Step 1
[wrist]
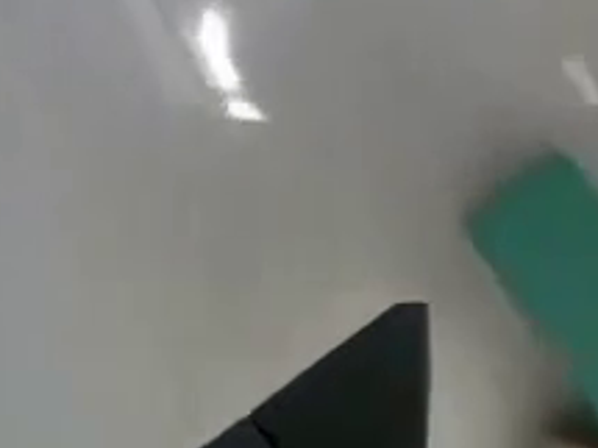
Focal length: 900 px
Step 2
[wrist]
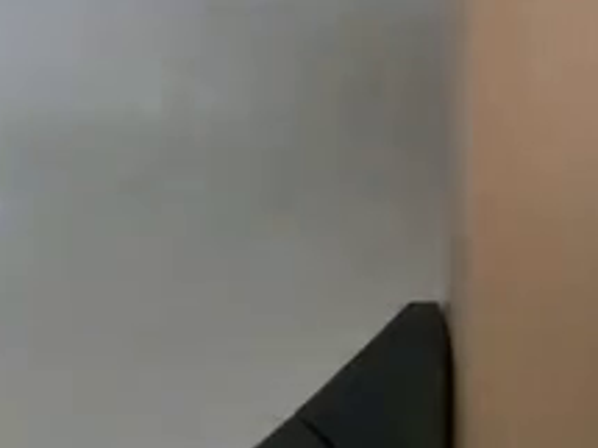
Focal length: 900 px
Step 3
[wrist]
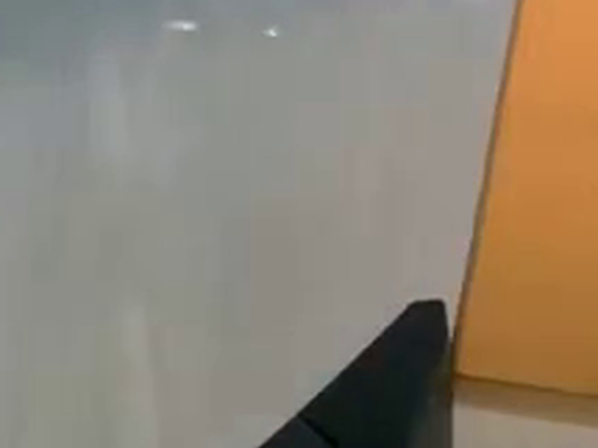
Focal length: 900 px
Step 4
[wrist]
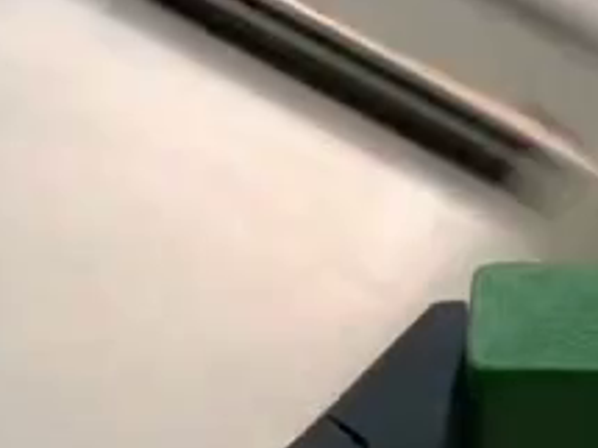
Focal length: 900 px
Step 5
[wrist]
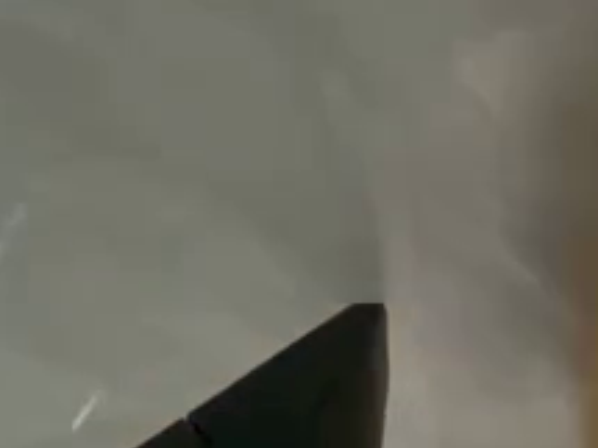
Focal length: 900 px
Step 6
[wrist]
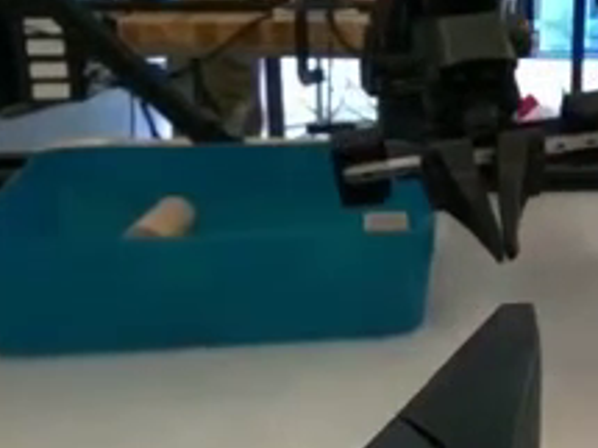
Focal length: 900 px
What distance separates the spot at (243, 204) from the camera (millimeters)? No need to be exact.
Approximately 666mm
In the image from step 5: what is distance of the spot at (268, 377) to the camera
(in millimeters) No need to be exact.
Approximately 86mm
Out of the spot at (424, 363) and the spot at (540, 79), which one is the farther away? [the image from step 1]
The spot at (540, 79)
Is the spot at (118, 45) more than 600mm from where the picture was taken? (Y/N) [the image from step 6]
Y
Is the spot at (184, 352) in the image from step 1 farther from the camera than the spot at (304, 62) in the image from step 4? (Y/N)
N
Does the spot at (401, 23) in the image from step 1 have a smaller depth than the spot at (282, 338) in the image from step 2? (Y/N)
N
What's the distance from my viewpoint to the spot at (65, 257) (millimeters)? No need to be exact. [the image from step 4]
Approximately 346mm
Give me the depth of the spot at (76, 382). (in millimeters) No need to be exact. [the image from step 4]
Approximately 319mm
